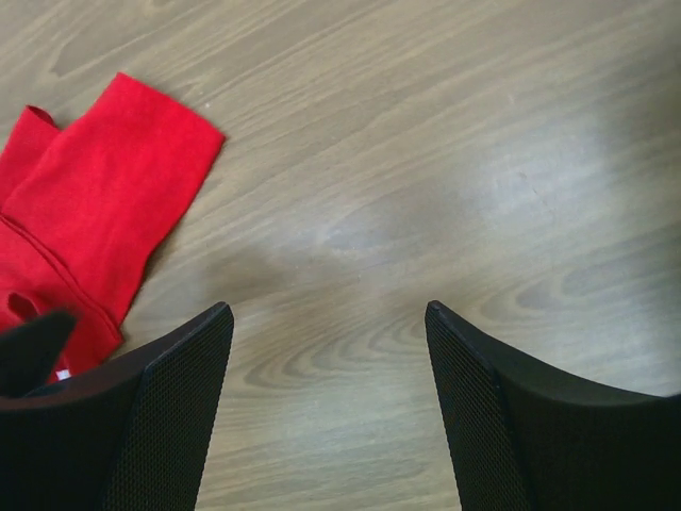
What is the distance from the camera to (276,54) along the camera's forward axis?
0.895 feet

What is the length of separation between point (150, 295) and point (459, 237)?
0.727 feet

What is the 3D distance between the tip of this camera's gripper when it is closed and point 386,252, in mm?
109

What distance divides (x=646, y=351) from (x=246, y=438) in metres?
0.242

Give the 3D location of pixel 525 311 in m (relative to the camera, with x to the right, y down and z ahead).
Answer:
(0.099, 0.029, 0.226)

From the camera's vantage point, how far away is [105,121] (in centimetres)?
29.6

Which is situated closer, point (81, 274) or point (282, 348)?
point (282, 348)

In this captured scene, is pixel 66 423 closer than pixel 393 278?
Yes

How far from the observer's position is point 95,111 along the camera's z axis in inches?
11.68

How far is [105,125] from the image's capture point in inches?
11.68

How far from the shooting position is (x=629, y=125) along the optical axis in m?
0.211

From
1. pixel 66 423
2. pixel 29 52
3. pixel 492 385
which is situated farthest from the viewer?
pixel 29 52

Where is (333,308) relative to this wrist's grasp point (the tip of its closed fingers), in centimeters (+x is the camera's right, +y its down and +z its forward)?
(0.0, 1.2, 11.2)

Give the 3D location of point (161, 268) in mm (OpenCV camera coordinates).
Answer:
(-132, 8, 302)

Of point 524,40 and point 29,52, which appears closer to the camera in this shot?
point 524,40

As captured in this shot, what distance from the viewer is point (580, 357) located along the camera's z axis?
0.218 metres

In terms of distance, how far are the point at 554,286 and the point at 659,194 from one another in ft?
0.220

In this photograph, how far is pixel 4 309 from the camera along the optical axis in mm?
288

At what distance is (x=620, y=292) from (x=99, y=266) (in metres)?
0.331

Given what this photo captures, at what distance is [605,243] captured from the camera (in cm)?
21.4

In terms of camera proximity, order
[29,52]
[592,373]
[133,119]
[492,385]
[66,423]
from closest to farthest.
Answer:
[66,423] → [492,385] → [592,373] → [133,119] → [29,52]

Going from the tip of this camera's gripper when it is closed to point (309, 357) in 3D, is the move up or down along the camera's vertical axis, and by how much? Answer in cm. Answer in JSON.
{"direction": "down", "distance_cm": 4.4}

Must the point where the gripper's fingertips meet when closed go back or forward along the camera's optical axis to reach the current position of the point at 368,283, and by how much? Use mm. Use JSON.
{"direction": "forward", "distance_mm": 105}

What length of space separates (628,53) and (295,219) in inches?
7.96

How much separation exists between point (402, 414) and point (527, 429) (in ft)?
0.626

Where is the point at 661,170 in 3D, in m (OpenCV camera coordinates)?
(0.159, -0.043, 0.206)

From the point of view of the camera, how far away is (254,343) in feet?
0.913
